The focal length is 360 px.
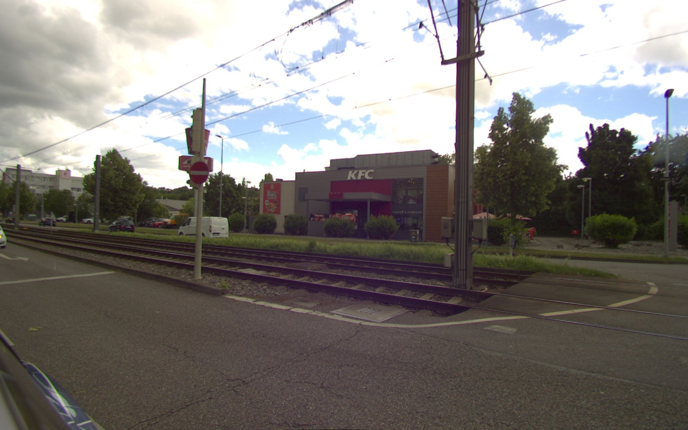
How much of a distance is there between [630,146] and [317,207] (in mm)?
35934

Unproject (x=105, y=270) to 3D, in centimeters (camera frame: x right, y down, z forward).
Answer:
(-666, 158, 1019)

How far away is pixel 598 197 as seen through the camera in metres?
40.6

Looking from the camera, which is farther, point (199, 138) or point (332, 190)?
point (199, 138)

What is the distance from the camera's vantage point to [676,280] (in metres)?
8.43

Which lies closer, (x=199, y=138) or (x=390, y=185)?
(x=390, y=185)

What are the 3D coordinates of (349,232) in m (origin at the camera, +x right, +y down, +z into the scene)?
(1.10, 1.73, 35.02)

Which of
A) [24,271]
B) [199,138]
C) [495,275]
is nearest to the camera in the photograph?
[495,275]

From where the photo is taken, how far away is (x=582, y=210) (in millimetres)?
41625

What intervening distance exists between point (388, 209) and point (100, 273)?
32398 mm

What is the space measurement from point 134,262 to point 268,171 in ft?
180

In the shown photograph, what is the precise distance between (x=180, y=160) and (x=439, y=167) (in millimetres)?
36203

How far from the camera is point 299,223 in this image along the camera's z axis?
123ft

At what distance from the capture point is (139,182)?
5561cm

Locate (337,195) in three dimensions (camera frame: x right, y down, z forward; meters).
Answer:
(-0.15, -1.89, 36.79)

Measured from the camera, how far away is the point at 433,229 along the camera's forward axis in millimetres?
37073

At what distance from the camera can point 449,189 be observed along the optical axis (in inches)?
1459

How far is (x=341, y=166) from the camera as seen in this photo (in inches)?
1768

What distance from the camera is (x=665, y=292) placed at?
269 inches

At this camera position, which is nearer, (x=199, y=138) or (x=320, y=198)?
(x=320, y=198)

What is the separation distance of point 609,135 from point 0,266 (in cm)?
5407

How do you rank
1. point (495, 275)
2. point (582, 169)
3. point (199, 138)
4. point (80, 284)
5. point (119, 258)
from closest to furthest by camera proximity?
point (80, 284), point (495, 275), point (119, 258), point (582, 169), point (199, 138)

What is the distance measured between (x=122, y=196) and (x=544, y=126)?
5596 cm
